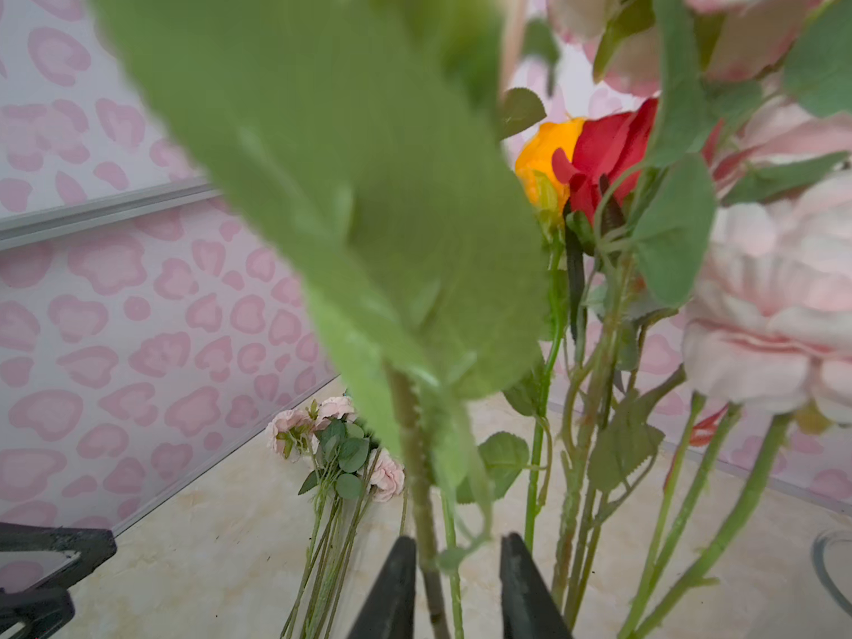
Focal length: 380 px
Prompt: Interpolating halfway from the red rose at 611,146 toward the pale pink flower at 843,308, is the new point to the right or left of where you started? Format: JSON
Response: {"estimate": "right"}

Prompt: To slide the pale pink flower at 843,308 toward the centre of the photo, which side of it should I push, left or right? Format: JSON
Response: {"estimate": "right"}

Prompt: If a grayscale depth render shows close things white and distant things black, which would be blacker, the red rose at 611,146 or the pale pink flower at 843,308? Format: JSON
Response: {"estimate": "the red rose"}

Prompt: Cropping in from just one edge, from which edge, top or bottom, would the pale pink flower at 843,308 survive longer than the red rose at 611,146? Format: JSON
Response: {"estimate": "top"}

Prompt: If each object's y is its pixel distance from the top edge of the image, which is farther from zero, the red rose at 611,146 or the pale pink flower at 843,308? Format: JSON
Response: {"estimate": "the pale pink flower"}

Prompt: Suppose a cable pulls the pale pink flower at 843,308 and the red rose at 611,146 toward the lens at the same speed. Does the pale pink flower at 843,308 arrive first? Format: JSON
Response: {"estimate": "yes"}

